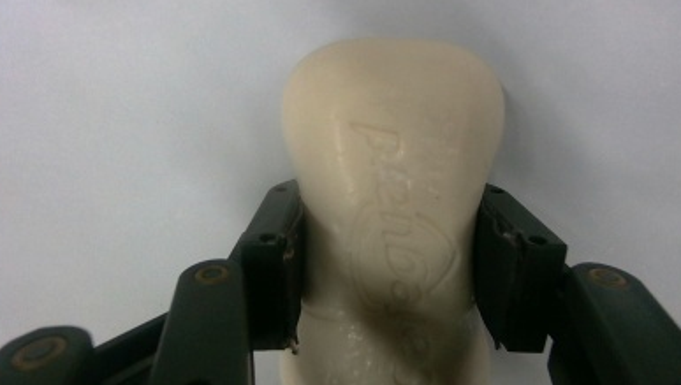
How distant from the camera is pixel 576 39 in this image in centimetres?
10.9

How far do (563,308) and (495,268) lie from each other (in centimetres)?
1.3

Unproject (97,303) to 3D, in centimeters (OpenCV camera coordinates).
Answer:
(-7.5, 3.4, 11.8)

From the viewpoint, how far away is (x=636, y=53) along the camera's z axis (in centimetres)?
10.9

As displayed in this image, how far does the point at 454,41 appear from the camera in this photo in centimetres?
10.9

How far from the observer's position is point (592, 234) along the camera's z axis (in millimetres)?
115

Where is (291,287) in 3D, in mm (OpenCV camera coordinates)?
(-9, 18, 73)

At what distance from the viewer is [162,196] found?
0.114m

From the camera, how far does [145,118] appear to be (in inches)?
4.41

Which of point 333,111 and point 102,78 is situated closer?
point 333,111

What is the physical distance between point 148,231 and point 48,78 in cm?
5.2

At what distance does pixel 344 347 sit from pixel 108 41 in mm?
106

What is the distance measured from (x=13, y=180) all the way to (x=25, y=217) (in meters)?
0.011

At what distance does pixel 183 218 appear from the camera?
115 millimetres

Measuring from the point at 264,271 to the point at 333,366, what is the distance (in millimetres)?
23

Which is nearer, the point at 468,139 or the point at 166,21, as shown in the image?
the point at 468,139

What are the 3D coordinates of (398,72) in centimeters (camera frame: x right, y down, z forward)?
(1.1, -2.2, 7.1)

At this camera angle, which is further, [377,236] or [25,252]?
[25,252]

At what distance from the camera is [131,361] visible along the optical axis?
0.061 meters

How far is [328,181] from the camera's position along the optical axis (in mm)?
72

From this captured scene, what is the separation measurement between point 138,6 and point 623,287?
0.134 meters
